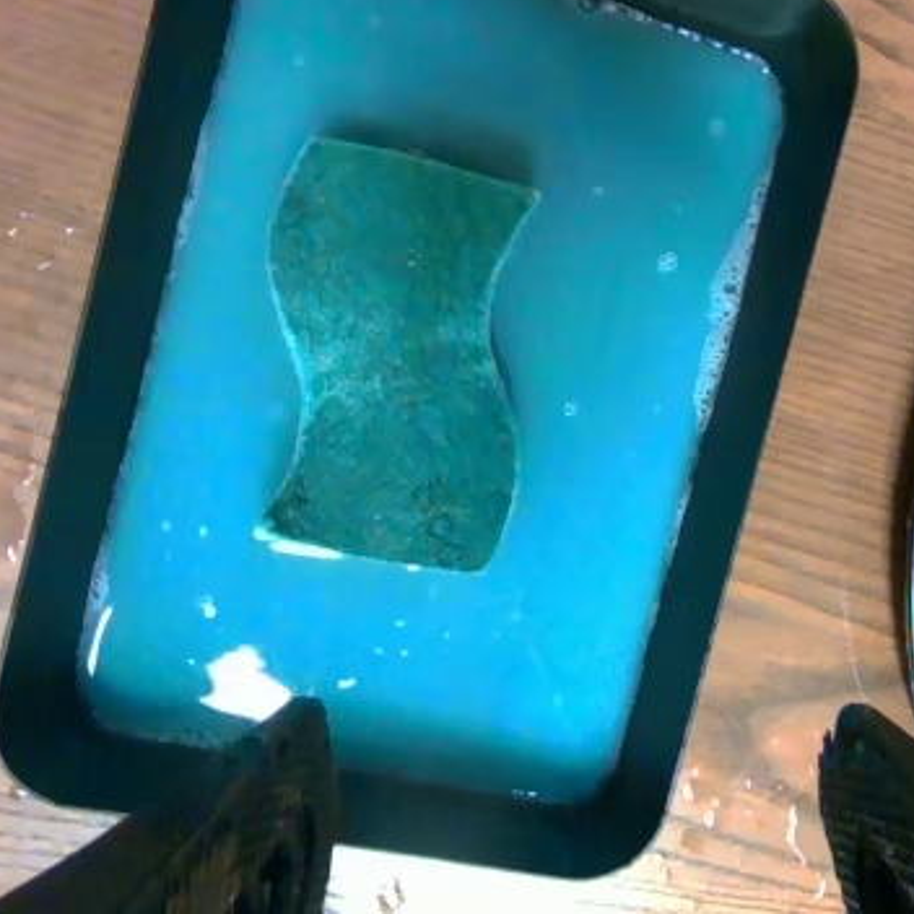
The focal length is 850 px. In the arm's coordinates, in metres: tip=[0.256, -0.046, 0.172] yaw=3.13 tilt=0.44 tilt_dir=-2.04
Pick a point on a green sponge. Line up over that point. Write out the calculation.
Green sponge: pixel (401, 357)
Where the gripper would land: (469, 532)
Error right in the picture ~ -0.020 m
Error up in the picture ~ 0.051 m
Picture right, in the arm's axes = (cos(yaw), sin(yaw)) = (cos(3.13), sin(3.13)) = (-1.000, 0.012)
Picture up, in the arm's axes = (-sin(yaw), cos(yaw)) = (-0.012, -1.000)
Move = error right * picture right + error up * picture up = -0.020 * (-1.000, 0.012) + 0.051 * (-0.012, -1.000) = (0.019, -0.051) m
Goal = tip + move = (0.256, -0.046) + (0.019, -0.051) = (0.275, -0.097) m
Distance to move = sqrt(0.019**2 + (-0.051)**2) = 0.054 m
Lined up before moving (within 0.02 m)? 0.054 >= 0.02, so no
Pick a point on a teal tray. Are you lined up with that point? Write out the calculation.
Teal tray: pixel (637, 577)
Where the gripper would land: (469, 532)
Error right in the picture ~ 0.057 m
Error up in the picture ~ -0.019 m
Picture right, in the arm's axes = (cos(yaw), sin(yaw)) = (cos(3.13), sin(3.13)) = (-1.000, 0.012)
Picture up, in the arm's axes = (-sin(yaw), cos(yaw)) = (-0.012, -1.000)
Move = error right * picture right + error up * picture up = 0.057 * (-1.000, 0.012) + (-0.019) * (-0.012, -1.000) = (-0.057, 0.020) m
Goal = tip + move = (0.256, -0.046) + (-0.057, 0.020) = (0.199, -0.026) m
Distance to move = sqrt((-0.057)**2 + 0.020**2) = 0.060 m
Lined up (within 0.02 m)? 0.060 >= 0.02, so no
